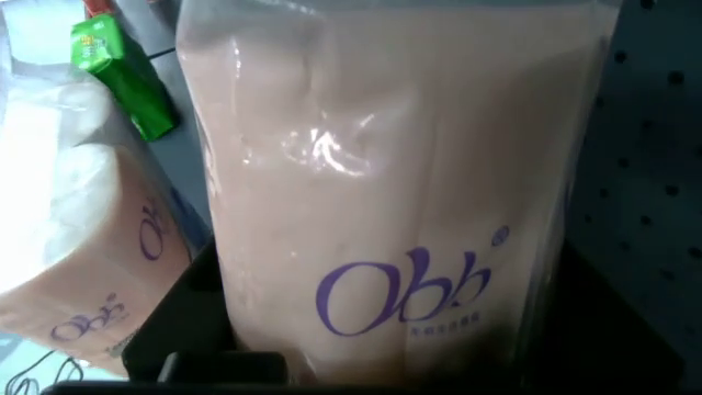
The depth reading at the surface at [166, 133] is 0.50 meters.
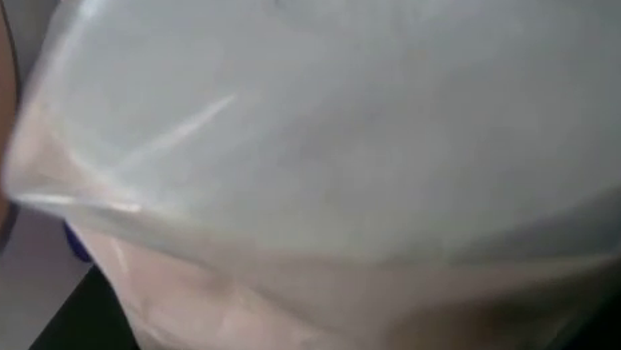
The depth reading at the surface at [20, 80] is 0.13 meters.
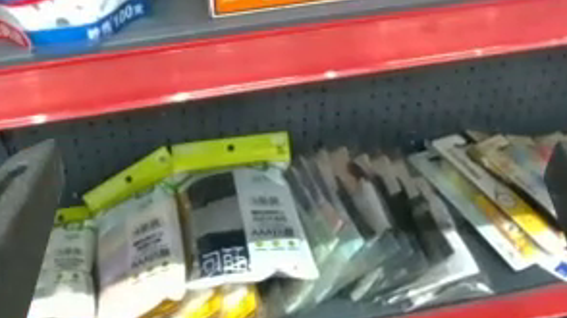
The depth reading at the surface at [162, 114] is 0.81 meters.
